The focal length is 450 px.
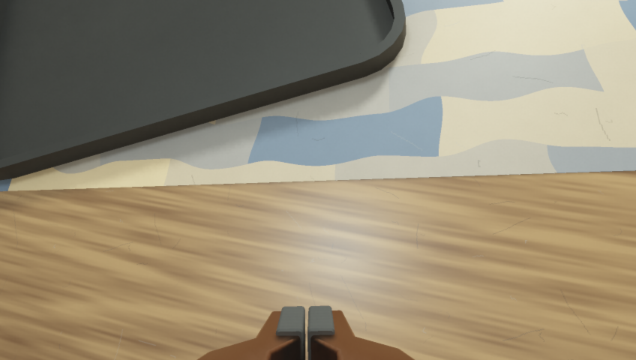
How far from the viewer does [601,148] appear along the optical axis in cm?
21.0

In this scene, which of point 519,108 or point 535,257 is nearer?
point 535,257

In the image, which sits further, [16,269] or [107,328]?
[16,269]

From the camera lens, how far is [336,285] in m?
0.207

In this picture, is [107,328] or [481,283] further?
[107,328]

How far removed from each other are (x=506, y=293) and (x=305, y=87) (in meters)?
0.146

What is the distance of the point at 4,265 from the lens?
0.812ft

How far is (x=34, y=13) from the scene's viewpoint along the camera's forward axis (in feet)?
1.106

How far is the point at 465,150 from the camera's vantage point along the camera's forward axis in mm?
223

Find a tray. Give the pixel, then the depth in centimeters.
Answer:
(169, 66), 28.5 centimeters

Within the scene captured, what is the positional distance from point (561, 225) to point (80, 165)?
0.259 m

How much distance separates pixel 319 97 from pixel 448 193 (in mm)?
91

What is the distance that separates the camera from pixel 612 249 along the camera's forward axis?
0.190 m

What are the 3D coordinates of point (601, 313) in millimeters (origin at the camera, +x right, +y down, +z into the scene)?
(114, 53, 181)

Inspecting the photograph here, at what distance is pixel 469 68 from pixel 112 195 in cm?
21.0

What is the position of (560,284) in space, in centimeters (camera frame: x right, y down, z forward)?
(10.1, 4.4, 18.8)

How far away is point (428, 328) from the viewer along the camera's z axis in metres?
0.191

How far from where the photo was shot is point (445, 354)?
185 mm
